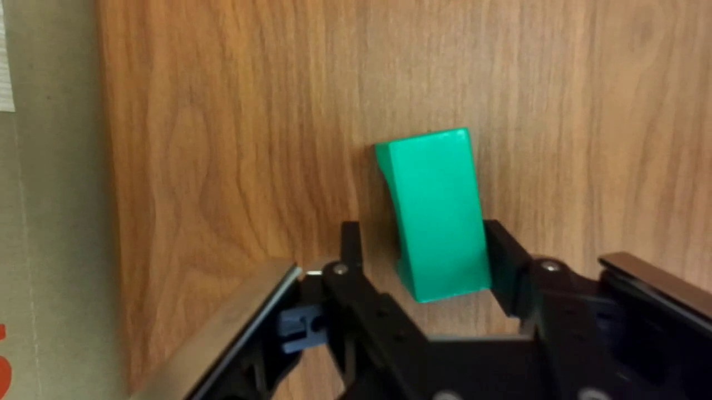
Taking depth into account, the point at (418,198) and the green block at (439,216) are 0.011 m apart.
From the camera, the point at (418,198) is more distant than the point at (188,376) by 0.076 m.
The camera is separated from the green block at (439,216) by 0.157 m.
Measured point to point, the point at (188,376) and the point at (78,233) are 0.147 m apart.
